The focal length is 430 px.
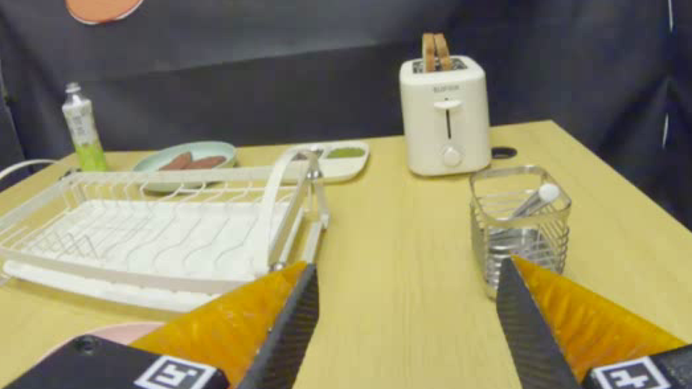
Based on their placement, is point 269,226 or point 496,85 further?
point 496,85

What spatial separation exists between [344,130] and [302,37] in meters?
0.25

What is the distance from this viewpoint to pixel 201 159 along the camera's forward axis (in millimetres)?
770

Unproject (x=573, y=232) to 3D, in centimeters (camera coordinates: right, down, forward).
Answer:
(23.0, 5.5, 39.7)

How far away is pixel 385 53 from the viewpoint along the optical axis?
84.4 cm

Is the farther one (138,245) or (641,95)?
(641,95)

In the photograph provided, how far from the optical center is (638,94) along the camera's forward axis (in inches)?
31.80

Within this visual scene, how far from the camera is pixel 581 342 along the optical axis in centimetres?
9.2

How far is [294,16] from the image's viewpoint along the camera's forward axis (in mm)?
825

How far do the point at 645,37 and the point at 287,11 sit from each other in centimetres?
83.0

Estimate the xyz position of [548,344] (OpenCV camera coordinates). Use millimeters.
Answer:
(47, 47, 93)

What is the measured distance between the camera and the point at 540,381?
91mm

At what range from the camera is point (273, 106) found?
0.92 meters

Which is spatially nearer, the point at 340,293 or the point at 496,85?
the point at 340,293

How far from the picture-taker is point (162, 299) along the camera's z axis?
1.171ft

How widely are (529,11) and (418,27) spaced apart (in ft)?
0.83

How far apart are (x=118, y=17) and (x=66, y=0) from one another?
194mm

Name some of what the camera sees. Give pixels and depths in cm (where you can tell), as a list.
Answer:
- wooden worktop (402,381): 27.6 cm
- white wire dish rack (151,229)
- plate (118,332): 31.7 cm
- toaster (443,114): 55.0 cm
- small bottle (84,129): 67.6 cm
- wire basket (519,226)
